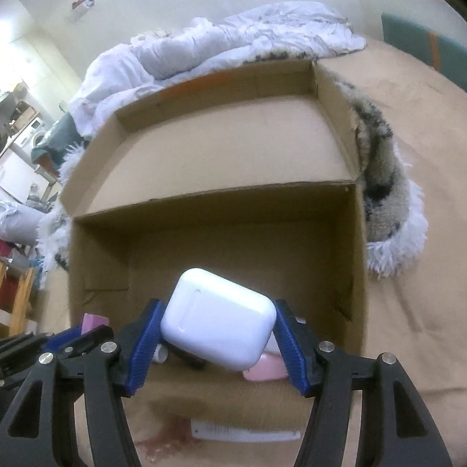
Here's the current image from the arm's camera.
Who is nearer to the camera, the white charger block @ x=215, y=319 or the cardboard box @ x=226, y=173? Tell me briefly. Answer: The closer one is the white charger block.
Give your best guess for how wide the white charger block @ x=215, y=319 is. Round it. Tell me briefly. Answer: Just about 2 inches.
